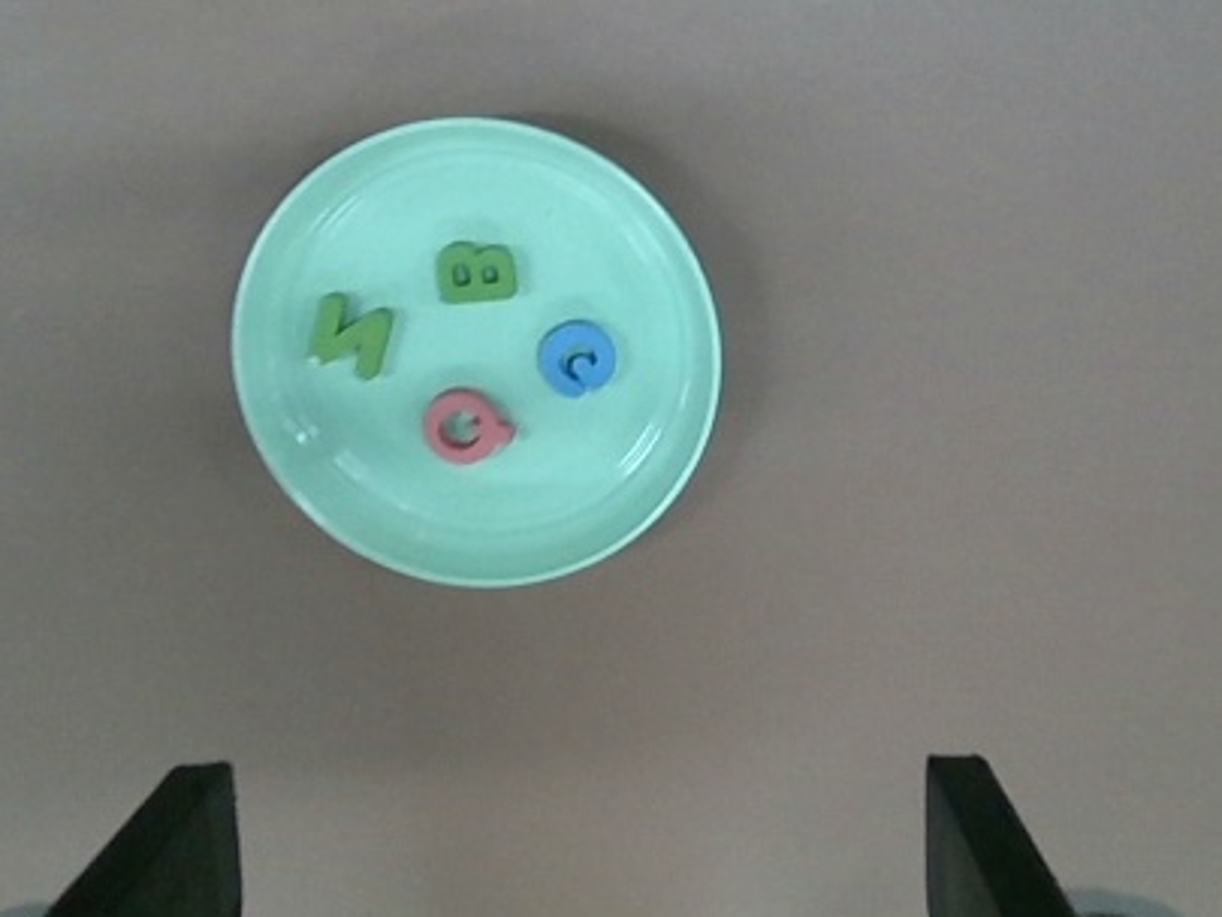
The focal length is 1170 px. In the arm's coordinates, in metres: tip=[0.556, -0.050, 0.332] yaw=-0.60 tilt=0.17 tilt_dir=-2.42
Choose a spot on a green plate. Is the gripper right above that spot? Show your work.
Green plate: at (414, 276)
Spot straight below the gripper: (656, 278)
Error right in the picture ≈ -0.100 m
Error up in the picture ≈ 0.002 m
Picture right, in the arm's axes = (cos(yaw), sin(yaw)) = (cos(-0.60), sin(-0.60)) = (0.825, -0.565)
Picture up, in the arm's axes = (-sin(yaw), cos(yaw)) = (0.565, 0.825)
Move = error right × picture right + error up × picture up = -0.100 × (0.825, -0.565) + 0.002 × (0.565, 0.825) = (-0.081, 0.058) m
Target = tip + move = (0.556, -0.050) + (-0.081, 0.058) = (0.475, 0.008) m
Distance to move = √((-0.081)² + 0.058²) = 0.100 m
Lined up (within 0.02 m)? 0.100 ≥ 0.02, so no
